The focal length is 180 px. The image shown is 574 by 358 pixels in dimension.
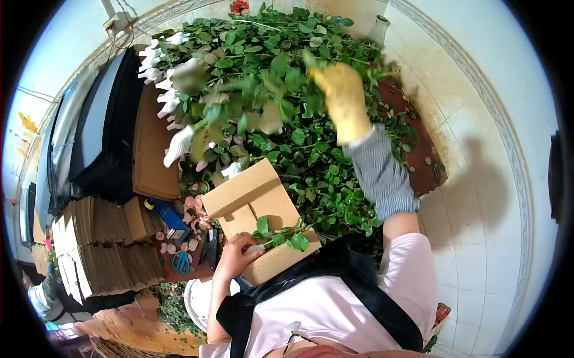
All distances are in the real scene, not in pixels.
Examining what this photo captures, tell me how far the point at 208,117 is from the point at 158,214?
1.687 ft

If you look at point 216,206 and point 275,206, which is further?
point 275,206

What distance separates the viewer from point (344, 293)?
214mm

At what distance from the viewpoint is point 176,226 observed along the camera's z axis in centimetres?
56.6

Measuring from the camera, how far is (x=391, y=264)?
217 mm

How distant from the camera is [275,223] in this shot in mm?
492

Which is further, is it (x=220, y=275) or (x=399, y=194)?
(x=220, y=275)

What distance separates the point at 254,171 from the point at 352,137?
0.267m

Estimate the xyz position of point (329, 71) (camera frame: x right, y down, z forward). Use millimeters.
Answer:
(88, -204, 303)

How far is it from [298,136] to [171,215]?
545 mm

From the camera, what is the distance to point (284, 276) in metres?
0.461

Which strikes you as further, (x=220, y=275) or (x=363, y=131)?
(x=220, y=275)

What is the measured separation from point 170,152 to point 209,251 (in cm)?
42.6

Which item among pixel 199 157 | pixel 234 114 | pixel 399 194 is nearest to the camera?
pixel 199 157

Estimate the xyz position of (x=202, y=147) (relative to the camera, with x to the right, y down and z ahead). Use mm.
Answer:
(-125, -47, 262)

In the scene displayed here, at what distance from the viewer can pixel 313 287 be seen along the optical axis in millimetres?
254

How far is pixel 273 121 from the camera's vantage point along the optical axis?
0.256m

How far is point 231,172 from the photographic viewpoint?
0.592m

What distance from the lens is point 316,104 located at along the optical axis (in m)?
0.335

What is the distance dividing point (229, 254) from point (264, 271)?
0.333ft

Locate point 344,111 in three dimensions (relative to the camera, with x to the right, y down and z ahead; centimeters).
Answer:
(10.8, -11.8, 29.7)

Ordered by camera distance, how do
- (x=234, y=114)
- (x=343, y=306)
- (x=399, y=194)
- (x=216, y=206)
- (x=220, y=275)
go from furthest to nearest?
(x=216, y=206), (x=220, y=275), (x=399, y=194), (x=234, y=114), (x=343, y=306)

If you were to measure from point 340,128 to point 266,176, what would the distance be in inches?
8.83
